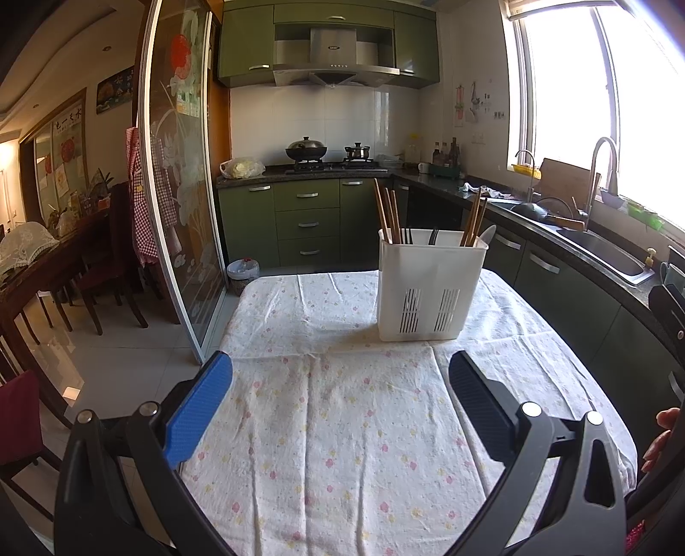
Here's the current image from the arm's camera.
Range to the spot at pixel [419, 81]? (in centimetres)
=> Approximately 172.7 centimetres.
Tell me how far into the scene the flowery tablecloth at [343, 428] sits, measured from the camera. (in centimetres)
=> Approximately 26.2 centimetres.
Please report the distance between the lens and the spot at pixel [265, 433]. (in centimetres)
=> Approximately 25.1 centimetres.
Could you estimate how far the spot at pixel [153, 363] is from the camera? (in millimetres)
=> Approximately 1195 millimetres.
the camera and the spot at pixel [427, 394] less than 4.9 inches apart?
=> No.
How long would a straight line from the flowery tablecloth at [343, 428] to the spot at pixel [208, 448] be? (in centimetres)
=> Approximately 15.7 centimetres.
